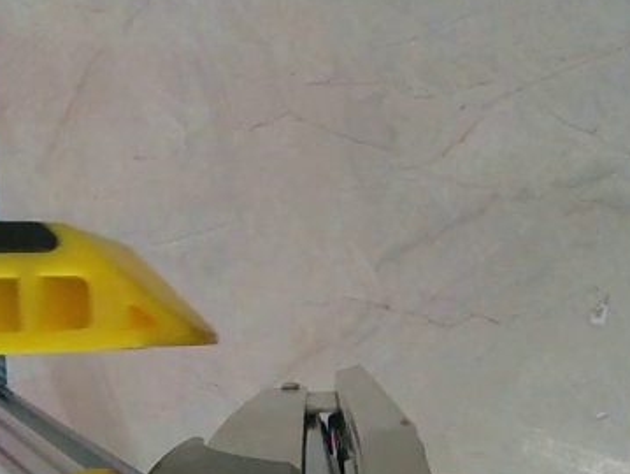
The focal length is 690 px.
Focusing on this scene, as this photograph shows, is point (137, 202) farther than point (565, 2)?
Yes

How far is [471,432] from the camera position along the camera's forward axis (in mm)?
277

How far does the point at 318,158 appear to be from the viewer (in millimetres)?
319

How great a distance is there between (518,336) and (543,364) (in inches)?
0.51

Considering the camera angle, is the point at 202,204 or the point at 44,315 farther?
the point at 202,204

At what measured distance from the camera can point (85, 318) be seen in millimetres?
136

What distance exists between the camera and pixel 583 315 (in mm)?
243

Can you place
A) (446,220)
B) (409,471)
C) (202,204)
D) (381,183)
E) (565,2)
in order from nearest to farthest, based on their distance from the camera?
(409,471) < (565,2) < (446,220) < (381,183) < (202,204)

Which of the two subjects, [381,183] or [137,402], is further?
[137,402]

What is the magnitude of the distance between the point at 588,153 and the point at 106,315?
0.173 m

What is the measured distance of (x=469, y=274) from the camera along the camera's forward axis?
27.1 centimetres

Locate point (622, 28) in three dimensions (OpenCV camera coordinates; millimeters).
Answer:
(96, -65, 227)

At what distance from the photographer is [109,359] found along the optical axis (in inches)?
18.53

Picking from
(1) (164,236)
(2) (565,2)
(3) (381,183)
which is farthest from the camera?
(1) (164,236)

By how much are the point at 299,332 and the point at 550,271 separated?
5.16 inches

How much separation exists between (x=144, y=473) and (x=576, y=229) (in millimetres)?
335

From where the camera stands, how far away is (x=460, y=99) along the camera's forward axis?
26.7 cm

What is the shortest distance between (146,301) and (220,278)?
244 mm

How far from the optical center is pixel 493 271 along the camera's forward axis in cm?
26.4

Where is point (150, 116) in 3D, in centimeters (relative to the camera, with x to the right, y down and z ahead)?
(-9.9, -7.2, 40.8)

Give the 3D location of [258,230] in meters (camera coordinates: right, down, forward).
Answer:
(-0.029, -0.003, 0.352)

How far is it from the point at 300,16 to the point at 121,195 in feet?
0.606

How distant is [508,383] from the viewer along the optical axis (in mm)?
264
